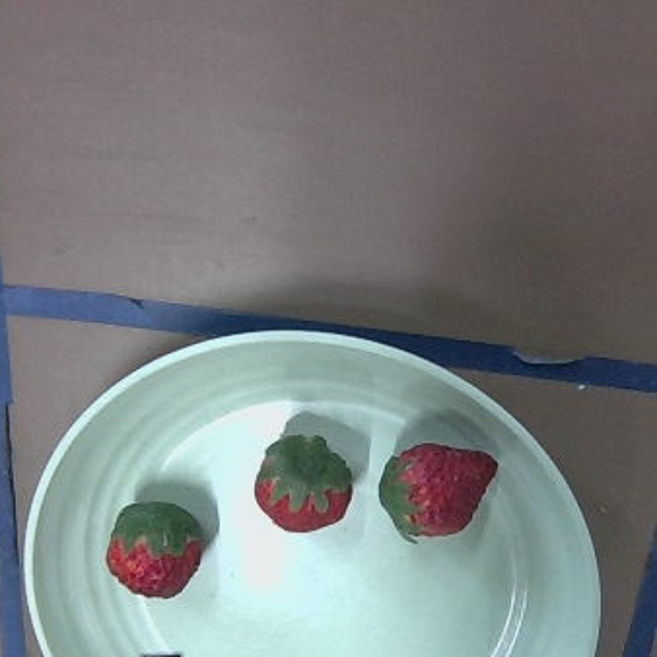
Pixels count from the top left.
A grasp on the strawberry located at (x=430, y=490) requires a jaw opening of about 33 millimeters.
